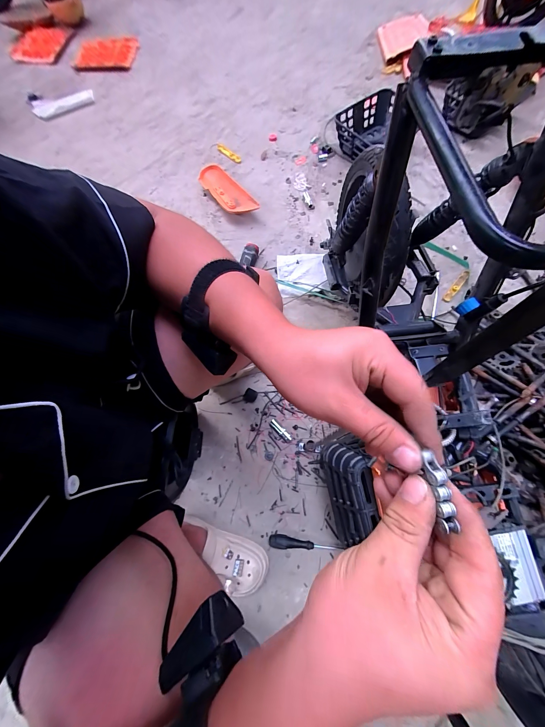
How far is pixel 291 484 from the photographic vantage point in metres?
0.73

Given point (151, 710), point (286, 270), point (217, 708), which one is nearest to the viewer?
point (217, 708)

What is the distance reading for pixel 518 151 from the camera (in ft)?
1.18

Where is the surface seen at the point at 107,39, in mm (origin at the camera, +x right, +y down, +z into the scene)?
(-831, -1627, 1273)

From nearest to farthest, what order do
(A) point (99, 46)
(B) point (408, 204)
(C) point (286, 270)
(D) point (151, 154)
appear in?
1. (B) point (408, 204)
2. (C) point (286, 270)
3. (D) point (151, 154)
4. (A) point (99, 46)

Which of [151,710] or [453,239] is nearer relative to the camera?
[151,710]

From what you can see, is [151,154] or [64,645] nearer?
[64,645]

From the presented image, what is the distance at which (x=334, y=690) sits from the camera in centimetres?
13.0

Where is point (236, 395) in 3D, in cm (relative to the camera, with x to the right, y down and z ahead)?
(-11.6, 10.1, 81.6)

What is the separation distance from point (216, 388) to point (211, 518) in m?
0.37

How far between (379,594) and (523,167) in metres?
0.55

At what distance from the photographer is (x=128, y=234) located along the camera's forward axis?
260 millimetres

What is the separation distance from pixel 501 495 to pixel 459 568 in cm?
43.7

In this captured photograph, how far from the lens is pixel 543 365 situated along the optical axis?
0.75 m

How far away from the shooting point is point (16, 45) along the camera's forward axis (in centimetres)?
142.5

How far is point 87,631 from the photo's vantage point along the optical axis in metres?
0.25

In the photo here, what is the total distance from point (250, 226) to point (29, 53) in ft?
5.65

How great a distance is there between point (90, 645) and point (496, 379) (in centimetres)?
101.6

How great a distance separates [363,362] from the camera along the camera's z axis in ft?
0.55

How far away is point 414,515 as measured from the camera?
0.15m

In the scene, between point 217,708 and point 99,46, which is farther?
point 99,46

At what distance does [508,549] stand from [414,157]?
146.4 centimetres

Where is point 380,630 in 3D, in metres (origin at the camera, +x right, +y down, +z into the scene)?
(0.053, 0.130, 0.125)
